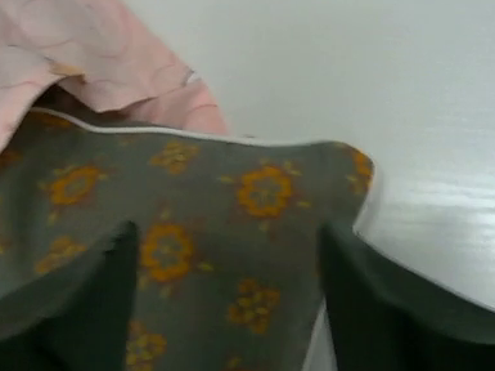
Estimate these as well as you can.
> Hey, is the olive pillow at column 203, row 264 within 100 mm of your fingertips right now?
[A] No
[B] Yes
[B] Yes
